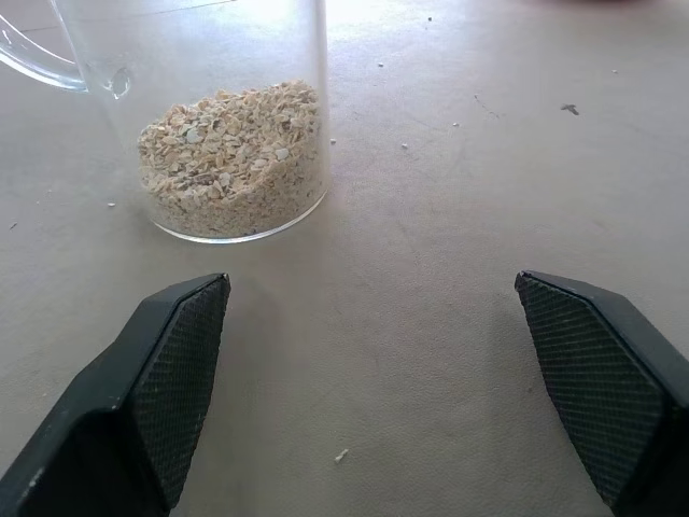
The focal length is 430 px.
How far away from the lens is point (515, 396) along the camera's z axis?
0.306ft

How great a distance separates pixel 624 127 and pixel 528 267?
0.309 ft

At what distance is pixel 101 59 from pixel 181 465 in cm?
9.9

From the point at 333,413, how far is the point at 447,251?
5.7 centimetres

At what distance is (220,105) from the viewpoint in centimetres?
11.5

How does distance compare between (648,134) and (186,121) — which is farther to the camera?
(648,134)

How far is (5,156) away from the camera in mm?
158

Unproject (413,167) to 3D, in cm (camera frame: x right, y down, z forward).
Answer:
(2.4, -3.3, 15.0)

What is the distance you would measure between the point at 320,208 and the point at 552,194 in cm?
7.6

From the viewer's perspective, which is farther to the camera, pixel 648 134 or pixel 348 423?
pixel 648 134

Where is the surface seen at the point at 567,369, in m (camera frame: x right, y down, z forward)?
(0.042, 0.021, 0.079)

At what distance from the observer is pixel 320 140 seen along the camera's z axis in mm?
128

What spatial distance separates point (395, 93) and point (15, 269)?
15.7 centimetres

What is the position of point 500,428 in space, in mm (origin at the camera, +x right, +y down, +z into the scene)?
(32, 35, 89)

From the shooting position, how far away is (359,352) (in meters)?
0.10

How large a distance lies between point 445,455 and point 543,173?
10.4 cm

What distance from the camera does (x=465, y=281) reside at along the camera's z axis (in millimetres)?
114

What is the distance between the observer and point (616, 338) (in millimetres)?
67

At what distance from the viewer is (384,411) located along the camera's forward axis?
0.09 meters

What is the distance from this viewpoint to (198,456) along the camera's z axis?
0.09 metres

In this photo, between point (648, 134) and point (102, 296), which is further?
point (648, 134)
